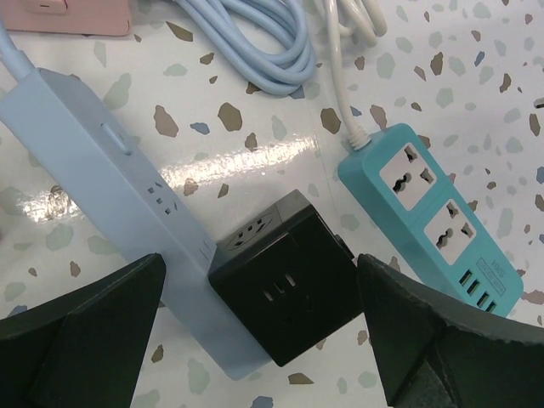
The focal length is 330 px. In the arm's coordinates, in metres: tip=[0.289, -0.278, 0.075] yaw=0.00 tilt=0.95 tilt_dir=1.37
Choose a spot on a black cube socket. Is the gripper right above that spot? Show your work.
Black cube socket: at (282, 272)
Going straight down, the gripper lands at: (259, 261)
Offset right in the image ≈ 0.010 m
Offset up in the image ≈ -0.005 m
Image right, in the arm's axes = (cos(yaw), sin(yaw)) = (cos(0.00), sin(0.00)) = (1.000, 0.000)
Image up, in the arm's axes = (-sin(yaw), cos(yaw)) = (0.000, 1.000)
Move = offset right × image right + offset up × image up = 0.010 × (1.000, 0.000) + (-0.005) × (0.000, 1.000) = (0.010, -0.005) m
Target = tip + move = (0.289, -0.278) + (0.010, -0.005) = (0.299, -0.283) m
Distance to move = √(0.010² + (-0.005)²) = 0.011 m
Lined up (within 0.02 m)? 0.011 < 0.02, so yes
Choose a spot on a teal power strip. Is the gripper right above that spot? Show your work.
Teal power strip: at (393, 176)
Going straight down, the gripper lands at: (259, 261)
Offset right in the image ≈ 0.097 m
Offset up in the image ≈ 0.049 m
Image right, in the arm's axes = (cos(yaw), sin(yaw)) = (cos(0.00), sin(0.00)) = (1.000, 0.000)
Image up, in the arm's axes = (-sin(yaw), cos(yaw)) = (0.000, 1.000)
Move = offset right × image right + offset up × image up = 0.097 × (1.000, 0.000) + 0.049 × (0.000, 1.000) = (0.097, 0.049) m
Target = tip + move = (0.289, -0.278) + (0.097, 0.049) = (0.386, -0.229) m
Distance to move = √(0.097² + 0.049²) = 0.109 m
Lined up (within 0.02 m)? 0.109 ≥ 0.02, so no
